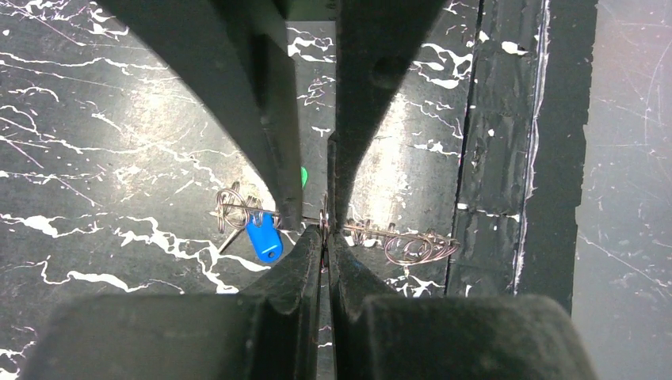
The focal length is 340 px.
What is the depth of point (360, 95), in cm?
7.7
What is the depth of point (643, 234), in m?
0.33
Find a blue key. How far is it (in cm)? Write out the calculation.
Position in the image: (265, 237)
Endpoints: (251, 242), (277, 231)
Apparent size = √((277 − 251)² + (242 − 231)²) = 28 px
Physical size ≈ 2.3 cm
Depth = focal length × physical size ÷ apparent size = 340 × 2.3 ÷ 28 = 27.9 cm
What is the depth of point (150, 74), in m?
0.30
